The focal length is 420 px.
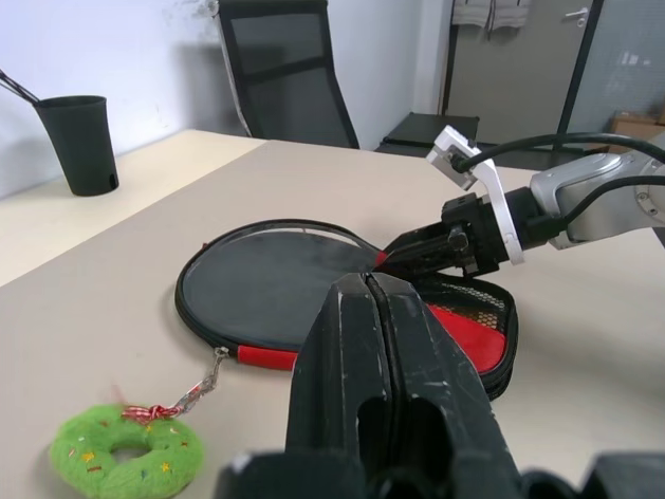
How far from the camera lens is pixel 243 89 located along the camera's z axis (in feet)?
2.968

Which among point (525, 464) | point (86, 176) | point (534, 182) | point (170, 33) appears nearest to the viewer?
point (525, 464)

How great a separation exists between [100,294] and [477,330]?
0.322 metres

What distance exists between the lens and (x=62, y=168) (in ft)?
1.913

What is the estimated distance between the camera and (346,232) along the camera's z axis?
1.448 feet

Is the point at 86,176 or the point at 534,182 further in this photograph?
the point at 86,176

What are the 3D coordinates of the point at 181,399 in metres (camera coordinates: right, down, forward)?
(-0.095, 0.095, 0.262)

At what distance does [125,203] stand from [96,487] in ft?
1.430

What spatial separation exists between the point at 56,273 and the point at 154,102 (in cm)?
52.3

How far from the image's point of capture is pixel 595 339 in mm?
309

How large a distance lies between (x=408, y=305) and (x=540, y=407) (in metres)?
0.235

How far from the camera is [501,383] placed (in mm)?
265

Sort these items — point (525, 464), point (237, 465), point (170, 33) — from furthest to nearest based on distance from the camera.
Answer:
point (170, 33) > point (525, 464) > point (237, 465)

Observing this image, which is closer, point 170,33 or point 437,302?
point 437,302

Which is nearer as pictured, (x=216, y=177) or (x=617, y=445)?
(x=617, y=445)

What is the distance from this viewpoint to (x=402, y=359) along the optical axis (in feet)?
0.211

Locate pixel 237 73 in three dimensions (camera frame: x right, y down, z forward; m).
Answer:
(-0.200, -0.371, 0.879)

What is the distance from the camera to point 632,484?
0.049 metres

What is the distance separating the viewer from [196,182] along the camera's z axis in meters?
0.617

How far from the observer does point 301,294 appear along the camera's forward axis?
1.161 ft

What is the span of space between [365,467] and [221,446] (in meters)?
0.205

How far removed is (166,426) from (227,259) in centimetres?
18.9

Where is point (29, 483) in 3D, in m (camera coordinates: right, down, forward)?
(-0.162, 0.125, 0.220)
